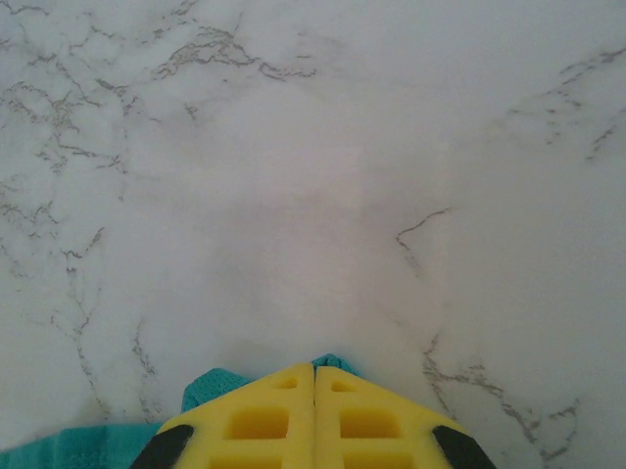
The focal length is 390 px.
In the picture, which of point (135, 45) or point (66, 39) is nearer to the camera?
point (135, 45)

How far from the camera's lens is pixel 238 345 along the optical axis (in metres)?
0.113

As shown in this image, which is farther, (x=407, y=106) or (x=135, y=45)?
(x=135, y=45)

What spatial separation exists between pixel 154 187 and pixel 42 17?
0.117 metres

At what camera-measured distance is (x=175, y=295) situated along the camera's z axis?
126mm

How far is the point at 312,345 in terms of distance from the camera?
0.332ft

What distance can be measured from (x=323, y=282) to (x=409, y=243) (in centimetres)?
2.4

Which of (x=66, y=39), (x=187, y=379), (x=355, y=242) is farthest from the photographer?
(x=66, y=39)

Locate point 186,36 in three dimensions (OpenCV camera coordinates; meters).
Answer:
(-0.043, -0.067, 0.130)

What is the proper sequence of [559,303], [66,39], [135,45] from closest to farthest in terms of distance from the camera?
1. [559,303]
2. [135,45]
3. [66,39]

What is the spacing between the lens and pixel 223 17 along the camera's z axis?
12.2 centimetres

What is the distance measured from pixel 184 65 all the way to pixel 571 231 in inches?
4.83

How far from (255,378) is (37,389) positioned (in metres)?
0.119

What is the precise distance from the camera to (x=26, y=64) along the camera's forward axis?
0.598ft

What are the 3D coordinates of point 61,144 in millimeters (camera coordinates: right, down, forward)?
(-108, -39, 165)

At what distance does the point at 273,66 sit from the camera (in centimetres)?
11.2

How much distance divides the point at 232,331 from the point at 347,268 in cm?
4.2

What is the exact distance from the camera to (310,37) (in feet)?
0.348

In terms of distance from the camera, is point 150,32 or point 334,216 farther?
point 150,32

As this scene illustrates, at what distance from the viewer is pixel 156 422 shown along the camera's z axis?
0.420 ft

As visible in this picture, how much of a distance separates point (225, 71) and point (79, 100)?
0.080 meters

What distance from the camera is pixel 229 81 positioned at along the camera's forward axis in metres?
0.120

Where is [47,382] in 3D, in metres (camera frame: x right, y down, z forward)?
(-0.112, 0.063, 0.161)
